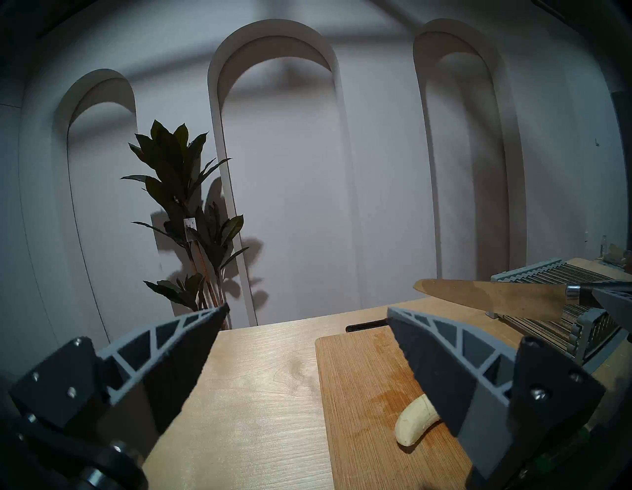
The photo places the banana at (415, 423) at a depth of 0.2 m.
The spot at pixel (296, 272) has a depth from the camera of 1.7 m.
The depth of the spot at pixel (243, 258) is 1.7 m.
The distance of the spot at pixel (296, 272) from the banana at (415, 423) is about 1.5 m.
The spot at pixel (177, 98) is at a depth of 1.3 m.
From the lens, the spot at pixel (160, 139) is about 1.0 m away.
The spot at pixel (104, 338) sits 1.7 m from the camera.
